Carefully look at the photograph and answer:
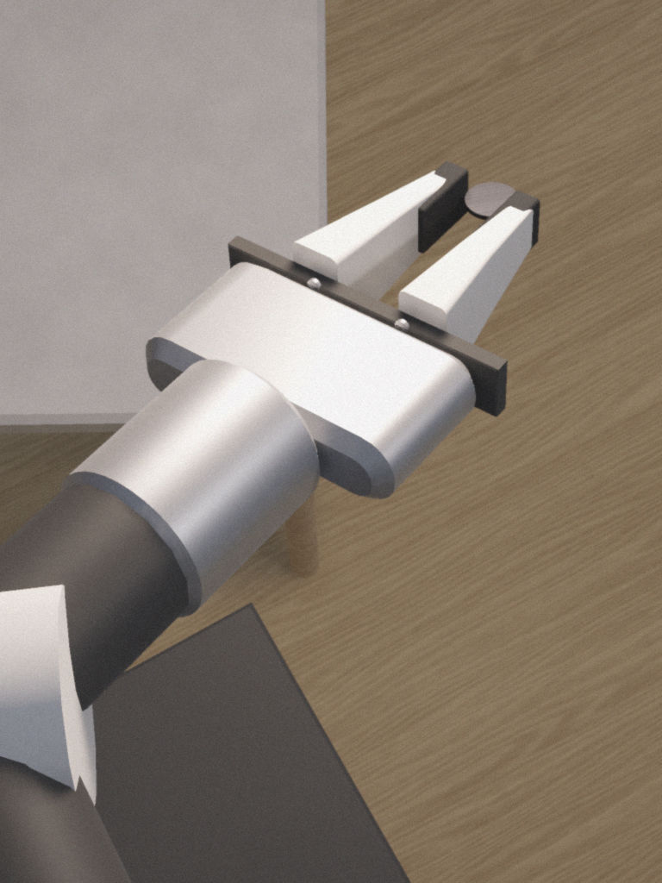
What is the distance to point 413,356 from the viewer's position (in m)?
0.555

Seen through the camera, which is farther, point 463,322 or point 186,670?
point 186,670

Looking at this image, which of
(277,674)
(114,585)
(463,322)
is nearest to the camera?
(114,585)

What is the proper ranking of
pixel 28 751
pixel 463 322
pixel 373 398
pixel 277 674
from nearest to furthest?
pixel 28 751
pixel 373 398
pixel 463 322
pixel 277 674

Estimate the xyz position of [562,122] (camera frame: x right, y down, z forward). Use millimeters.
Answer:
(245, -337, 1952)

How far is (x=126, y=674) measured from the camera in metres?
0.860

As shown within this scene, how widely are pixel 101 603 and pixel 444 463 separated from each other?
1348 mm

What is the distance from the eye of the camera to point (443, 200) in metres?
0.616

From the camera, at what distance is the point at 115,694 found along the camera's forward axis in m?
0.857

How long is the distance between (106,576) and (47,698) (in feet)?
0.155

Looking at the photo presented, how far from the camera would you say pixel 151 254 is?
55.06 inches

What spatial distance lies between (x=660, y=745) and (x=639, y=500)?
9.49 inches

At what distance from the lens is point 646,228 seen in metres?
1.909

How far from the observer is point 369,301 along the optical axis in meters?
0.577

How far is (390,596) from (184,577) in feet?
4.203

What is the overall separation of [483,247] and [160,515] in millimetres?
151

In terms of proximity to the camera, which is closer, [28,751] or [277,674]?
[28,751]

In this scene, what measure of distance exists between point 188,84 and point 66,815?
106.4 centimetres

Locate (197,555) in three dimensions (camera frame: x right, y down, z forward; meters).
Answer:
(-0.037, 0.031, 0.507)

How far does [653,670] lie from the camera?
175.2 cm

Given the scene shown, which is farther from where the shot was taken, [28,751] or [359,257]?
[359,257]

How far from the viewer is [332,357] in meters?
0.556

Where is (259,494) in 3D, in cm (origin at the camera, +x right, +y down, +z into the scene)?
(-2.0, 1.5, 52.2)
